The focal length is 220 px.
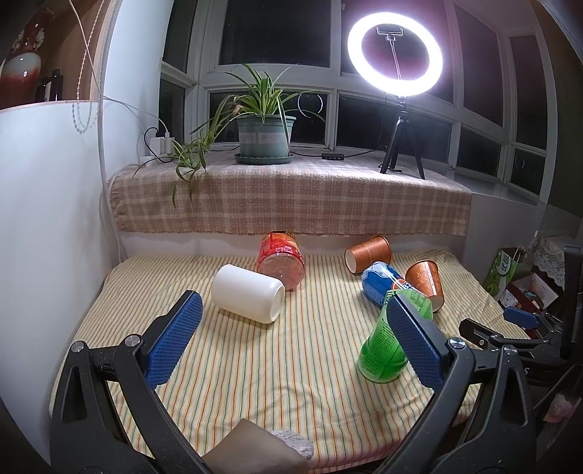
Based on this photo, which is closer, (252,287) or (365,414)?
(365,414)

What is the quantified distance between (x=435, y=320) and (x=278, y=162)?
0.470 metres

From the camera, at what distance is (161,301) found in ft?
1.132

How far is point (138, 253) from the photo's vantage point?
47.7 centimetres

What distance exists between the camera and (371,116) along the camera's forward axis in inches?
43.35

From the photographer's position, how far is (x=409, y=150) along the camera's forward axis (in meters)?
1.215

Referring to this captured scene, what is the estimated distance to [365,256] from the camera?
17.20 inches

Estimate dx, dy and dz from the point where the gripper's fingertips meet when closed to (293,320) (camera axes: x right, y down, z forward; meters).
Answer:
(0.004, 0.107, 0.208)

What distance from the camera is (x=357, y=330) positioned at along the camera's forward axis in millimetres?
319

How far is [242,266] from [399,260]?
372 mm

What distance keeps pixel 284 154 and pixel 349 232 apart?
0.245 meters

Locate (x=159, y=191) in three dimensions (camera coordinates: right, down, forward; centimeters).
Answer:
(-28.4, -8.5, 41.7)

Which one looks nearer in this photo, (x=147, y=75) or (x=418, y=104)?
(x=147, y=75)

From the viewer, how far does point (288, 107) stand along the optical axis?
3.555ft

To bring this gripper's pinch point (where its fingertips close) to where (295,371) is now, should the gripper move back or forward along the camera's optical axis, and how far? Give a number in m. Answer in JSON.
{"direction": "forward", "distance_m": 0.121}

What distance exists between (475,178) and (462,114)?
517mm

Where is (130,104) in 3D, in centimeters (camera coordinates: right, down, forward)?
(-44.8, -35.5, 42.9)

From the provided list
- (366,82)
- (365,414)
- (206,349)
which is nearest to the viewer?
(365,414)

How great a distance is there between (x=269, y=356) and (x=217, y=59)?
1276 mm

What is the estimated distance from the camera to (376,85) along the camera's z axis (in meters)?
0.463

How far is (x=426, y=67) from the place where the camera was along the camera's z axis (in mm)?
401

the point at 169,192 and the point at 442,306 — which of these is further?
the point at 169,192

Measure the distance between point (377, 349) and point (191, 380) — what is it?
0.233 metres

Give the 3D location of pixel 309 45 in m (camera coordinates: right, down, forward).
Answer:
(0.098, -1.002, 0.903)

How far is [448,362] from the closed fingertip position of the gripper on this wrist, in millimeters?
95

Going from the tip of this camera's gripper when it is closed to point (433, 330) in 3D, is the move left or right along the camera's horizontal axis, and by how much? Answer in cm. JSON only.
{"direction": "right", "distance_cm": 6.0}

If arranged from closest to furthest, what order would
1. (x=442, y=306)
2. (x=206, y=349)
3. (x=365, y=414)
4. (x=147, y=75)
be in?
(x=365, y=414) → (x=206, y=349) → (x=442, y=306) → (x=147, y=75)
